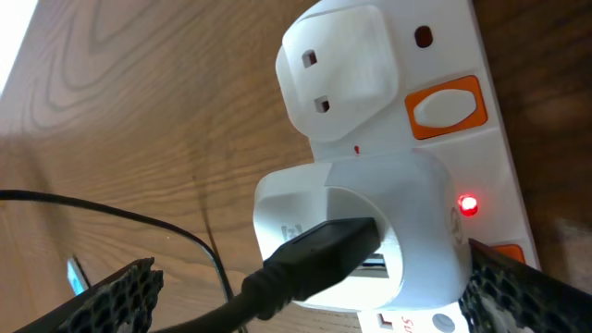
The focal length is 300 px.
Robot, how far up or down in your own frame do you need to shift to line up with the lit red light near <469, 203>?
A. down by 2.1 cm
B. up by 2.1 cm
Answer: B
Robot, how far up or down in your own frame do you need to shift to line up with the strip near <435, 46>?
A. up by 6.6 cm
B. down by 6.6 cm
Answer: A
Robot, how far up or down in your own frame do you need to shift to line up with the black plug near <319, 256>?
A. down by 3.0 cm
B. up by 3.0 cm
Answer: B
left or right to line up w/ the strip near <435, 46>?
A. right
B. left
Answer: A
